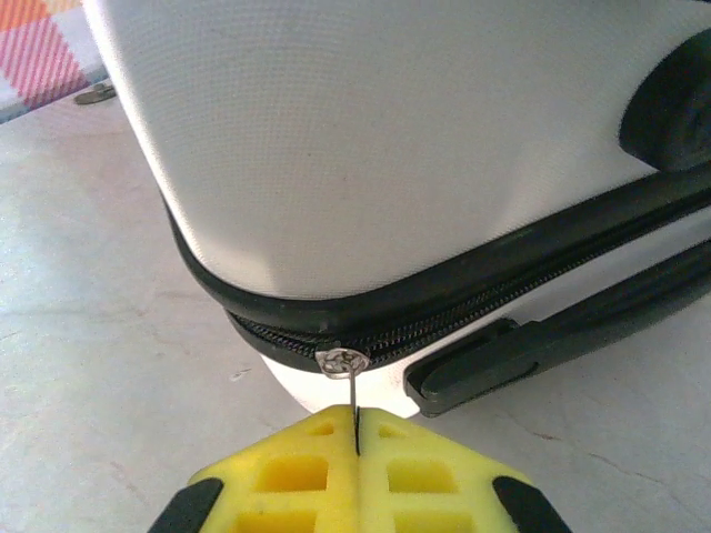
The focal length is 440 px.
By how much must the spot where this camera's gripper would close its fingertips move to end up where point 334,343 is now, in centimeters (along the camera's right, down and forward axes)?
(-0.5, -1.6, 1.6)

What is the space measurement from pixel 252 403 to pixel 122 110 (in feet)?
1.426

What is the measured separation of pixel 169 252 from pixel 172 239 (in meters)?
0.016

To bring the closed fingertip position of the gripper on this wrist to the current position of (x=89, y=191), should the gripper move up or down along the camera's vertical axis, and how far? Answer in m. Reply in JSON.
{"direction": "up", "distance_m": 0.105}

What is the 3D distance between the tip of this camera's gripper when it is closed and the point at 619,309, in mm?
107

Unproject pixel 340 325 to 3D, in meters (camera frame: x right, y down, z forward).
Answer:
(-0.002, 0.014, 0.105)

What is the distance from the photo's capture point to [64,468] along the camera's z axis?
0.215 metres

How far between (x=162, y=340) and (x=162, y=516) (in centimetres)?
22.8

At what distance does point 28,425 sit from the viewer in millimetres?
234

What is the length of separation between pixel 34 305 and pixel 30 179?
0.632 ft

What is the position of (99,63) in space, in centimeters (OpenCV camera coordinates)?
(-36.1, -29.4, 62.2)

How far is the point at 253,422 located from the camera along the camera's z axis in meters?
0.220

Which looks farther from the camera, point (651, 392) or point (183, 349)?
point (183, 349)

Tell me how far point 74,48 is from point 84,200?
0.350 metres

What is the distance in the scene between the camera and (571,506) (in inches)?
7.03

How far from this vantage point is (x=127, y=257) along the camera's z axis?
0.323 meters

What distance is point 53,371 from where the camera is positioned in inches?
10.13

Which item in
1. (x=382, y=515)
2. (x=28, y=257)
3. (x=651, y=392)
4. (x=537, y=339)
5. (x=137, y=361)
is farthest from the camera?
(x=28, y=257)

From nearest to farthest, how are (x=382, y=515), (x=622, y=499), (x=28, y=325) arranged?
1. (x=382, y=515)
2. (x=622, y=499)
3. (x=28, y=325)

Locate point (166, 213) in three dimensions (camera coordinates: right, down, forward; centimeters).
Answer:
(-15.0, -4.4, 35.4)

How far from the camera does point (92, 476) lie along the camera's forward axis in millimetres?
210

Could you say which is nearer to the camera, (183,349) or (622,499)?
(622,499)

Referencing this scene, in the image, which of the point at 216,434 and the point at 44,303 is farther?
the point at 44,303

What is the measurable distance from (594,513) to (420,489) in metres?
0.149

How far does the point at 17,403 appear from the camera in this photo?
24.4cm

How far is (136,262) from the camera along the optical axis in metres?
0.317

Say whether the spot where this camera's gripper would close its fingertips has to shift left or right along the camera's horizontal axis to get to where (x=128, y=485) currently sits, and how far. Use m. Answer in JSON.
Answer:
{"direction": "left", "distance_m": 0.107}
